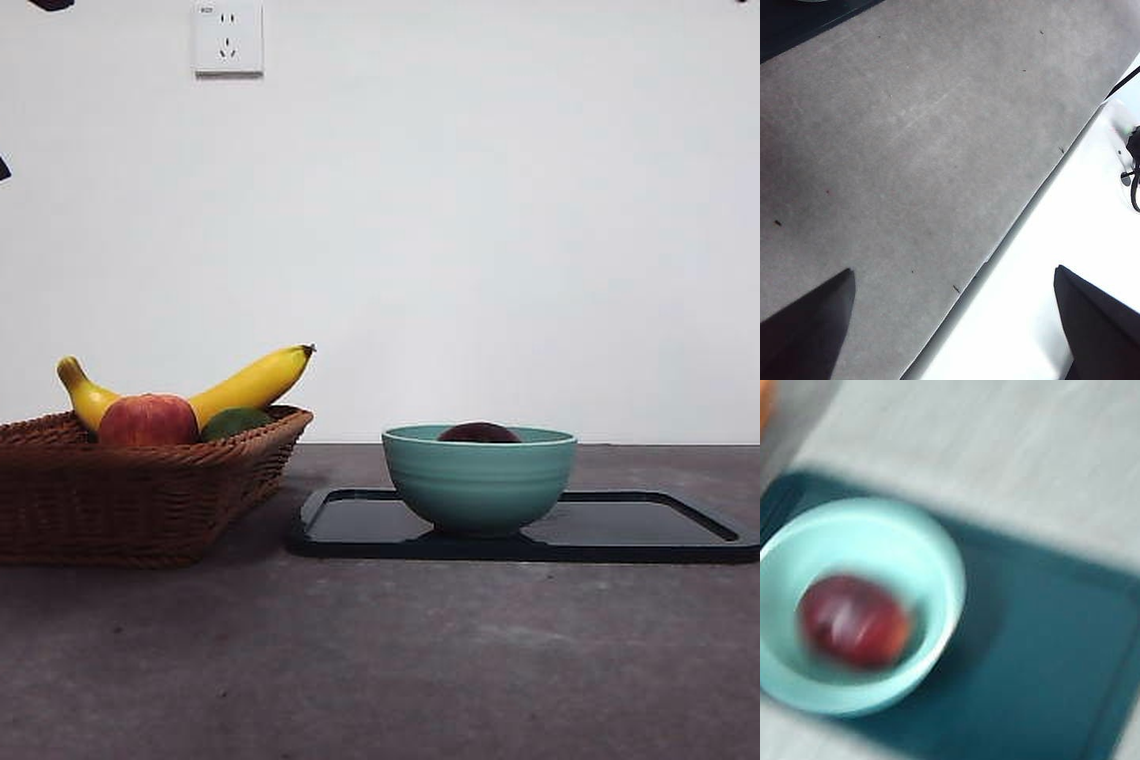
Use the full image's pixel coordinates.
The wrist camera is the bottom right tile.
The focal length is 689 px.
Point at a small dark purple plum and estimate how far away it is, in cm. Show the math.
Location: (854, 619)
Edges: (802, 601), (907, 644)
Apparent size = √((907 - 802)² + (644 - 601)²) = 113 px
Physical size ≈ 6.3 cm
Distance from the camera = focal length · physical size / apparent size = 689 · 6.3 / 113 = 38.4 cm
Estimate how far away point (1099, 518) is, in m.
0.42
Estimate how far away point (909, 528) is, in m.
0.38
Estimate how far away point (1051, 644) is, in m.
0.40
